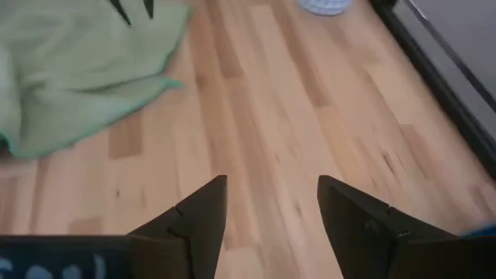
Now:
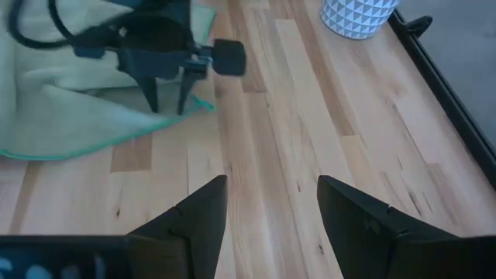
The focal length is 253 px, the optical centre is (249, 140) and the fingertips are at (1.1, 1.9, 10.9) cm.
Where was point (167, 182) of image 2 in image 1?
[158, 163]
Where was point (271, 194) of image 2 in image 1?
[253, 171]
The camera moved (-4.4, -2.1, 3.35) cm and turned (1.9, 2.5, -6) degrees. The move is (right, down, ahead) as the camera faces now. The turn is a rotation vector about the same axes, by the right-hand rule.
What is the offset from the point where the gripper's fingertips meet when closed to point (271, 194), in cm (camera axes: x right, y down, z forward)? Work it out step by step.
Same point in image 1: (253, 171)
Lens distortion: small
Corrected for the turn = (253, 171) rotated by (-1.9, -2.5, 6) degrees = (238, 179)
Disparity in x = 238 - 271 = -33 px
Pixels from centre = 238 - 249 = -11 px
Depth = (focal length · move right - pixels from centre · move ahead) / disparity = (253 · (-4.4) - (-11) · 3.35) / (-33) = (-1113.2 - (-36.85)) / (-33) = -1076.35 / (-33) = 32.6 cm
Right of the camera = (x - centre x) · depth / focal length = (271 - 249) · 32.6 / 253 = 2.8 cm
Down from the camera = (y - centre y) · depth / focal length = (194 - 140) · 32.6 / 253 = 7.0 cm
From the fingertips = (right, down, depth) - fingertips = (2.8, 7.0, 32.6) - (1.1, 1.9, 10.9) = (1.7, 5.1, 21.7) cm
Is that point where the fingertips would close? no
